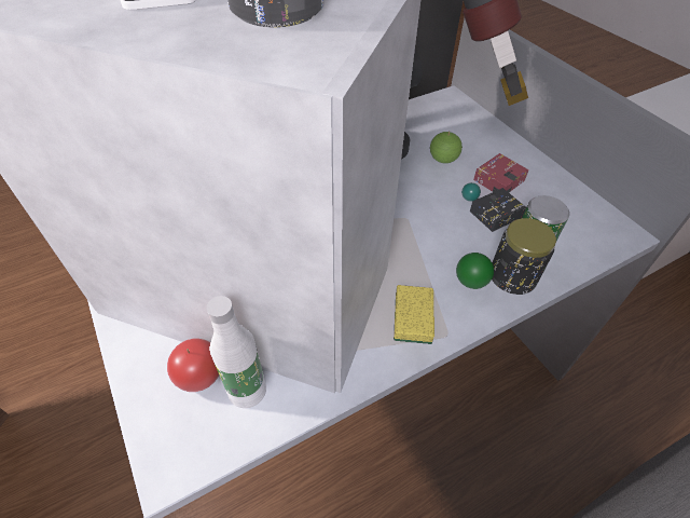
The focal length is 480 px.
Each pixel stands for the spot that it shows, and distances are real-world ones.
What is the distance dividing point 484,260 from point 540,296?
13.3 centimetres

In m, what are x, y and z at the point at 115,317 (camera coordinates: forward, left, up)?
(0.822, 0.395, -0.101)

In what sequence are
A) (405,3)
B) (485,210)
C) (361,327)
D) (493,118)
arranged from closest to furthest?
(405,3) < (361,327) < (485,210) < (493,118)

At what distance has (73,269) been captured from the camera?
0.734 metres

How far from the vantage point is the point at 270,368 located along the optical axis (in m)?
0.759

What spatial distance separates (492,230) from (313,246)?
0.586m

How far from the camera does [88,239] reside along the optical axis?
64.6 cm

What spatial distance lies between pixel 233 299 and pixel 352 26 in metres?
0.366

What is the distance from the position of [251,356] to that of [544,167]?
32.71 inches

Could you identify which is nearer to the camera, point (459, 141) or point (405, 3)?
point (405, 3)

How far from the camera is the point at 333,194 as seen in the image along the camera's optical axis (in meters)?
0.433

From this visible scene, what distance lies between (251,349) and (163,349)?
0.240 metres

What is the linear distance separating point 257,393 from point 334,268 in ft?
0.985

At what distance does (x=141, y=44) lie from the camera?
0.407 m

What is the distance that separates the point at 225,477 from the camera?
26.43 inches

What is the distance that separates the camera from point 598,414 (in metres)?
1.357

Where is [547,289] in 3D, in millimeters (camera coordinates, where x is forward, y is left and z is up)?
(882, -374, -57)

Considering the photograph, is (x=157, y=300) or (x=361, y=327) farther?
(x=361, y=327)

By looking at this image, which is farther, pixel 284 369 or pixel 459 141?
pixel 459 141

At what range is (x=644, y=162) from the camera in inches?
36.71

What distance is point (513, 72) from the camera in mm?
670

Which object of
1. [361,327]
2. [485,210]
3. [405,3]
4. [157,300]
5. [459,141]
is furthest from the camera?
[459,141]

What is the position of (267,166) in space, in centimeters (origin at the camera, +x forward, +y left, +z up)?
(43.0, 7.0, 8.3)
